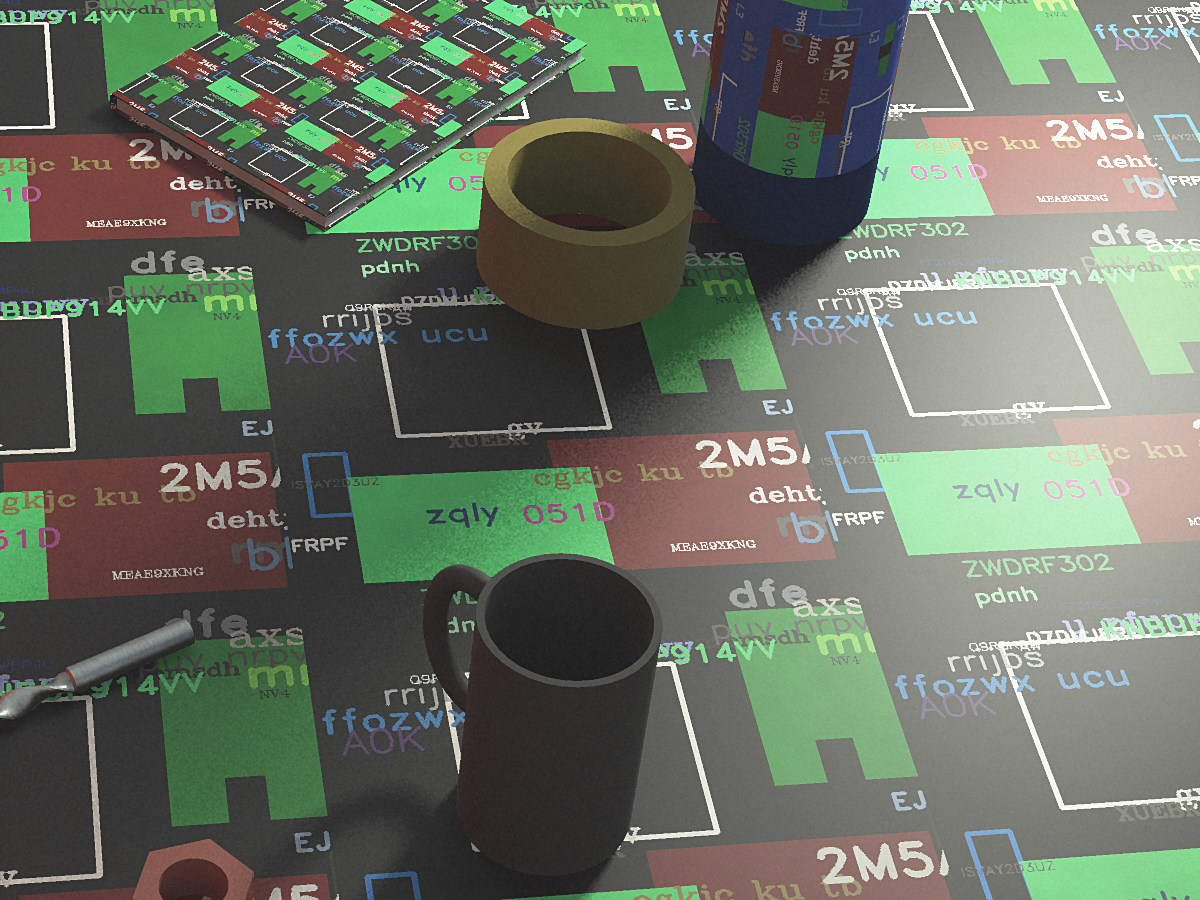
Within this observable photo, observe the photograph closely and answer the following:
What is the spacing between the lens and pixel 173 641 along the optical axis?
1.125 metres

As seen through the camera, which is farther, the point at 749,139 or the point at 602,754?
the point at 749,139

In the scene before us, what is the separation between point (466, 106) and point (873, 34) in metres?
0.221

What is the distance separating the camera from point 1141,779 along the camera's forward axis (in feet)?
3.725

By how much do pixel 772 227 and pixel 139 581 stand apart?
37.3cm

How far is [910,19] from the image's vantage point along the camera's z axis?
152.9 cm

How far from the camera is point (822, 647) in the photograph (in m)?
1.172

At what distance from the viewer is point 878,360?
1.313 m

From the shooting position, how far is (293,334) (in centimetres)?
128.5

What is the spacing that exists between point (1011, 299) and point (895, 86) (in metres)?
0.175

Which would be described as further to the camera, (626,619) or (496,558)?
(496,558)

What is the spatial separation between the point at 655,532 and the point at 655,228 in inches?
6.11

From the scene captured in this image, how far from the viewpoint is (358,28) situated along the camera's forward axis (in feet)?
4.764

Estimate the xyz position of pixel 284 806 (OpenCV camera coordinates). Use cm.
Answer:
(-11.9, 13.4, 108.0)

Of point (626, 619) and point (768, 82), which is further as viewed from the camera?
point (768, 82)

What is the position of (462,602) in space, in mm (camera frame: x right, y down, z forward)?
(-56, 62, 1170)

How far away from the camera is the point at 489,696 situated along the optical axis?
102.2 centimetres
